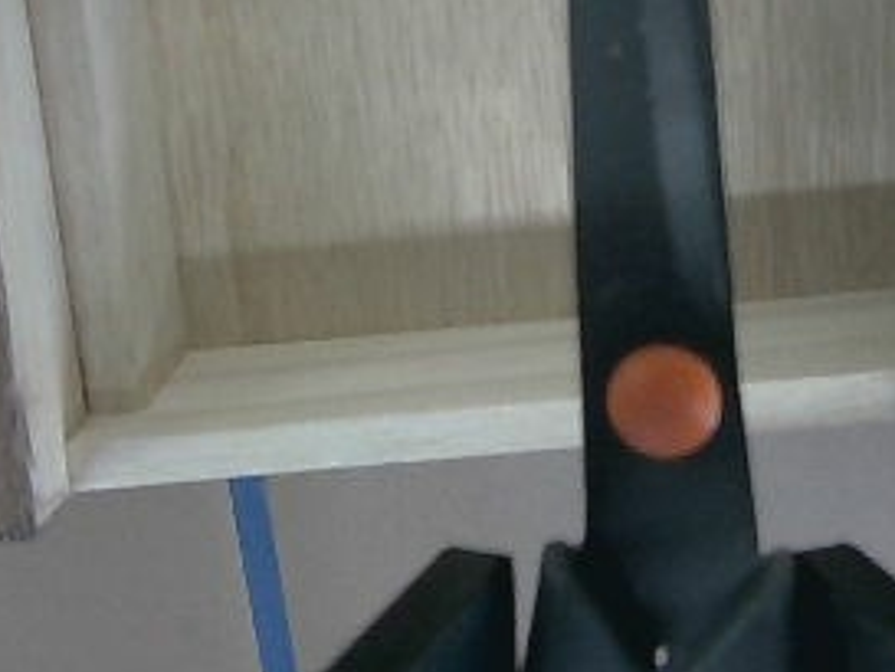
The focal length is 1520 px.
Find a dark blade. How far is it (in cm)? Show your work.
Pixel: (670, 526)
Endpoints: (573, 48), (710, 36)
Apparent size = sqrt((710 - 573)^2 + (48 - 36)^2) = 138 px
Actual size ≈ 1.2 cm
Depth = focal length * actual size / apparent size = 1520 * 1.2 / 138 = 13.2 cm
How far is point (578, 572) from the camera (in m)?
0.131
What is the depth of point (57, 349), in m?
0.253
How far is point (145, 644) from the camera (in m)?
0.421
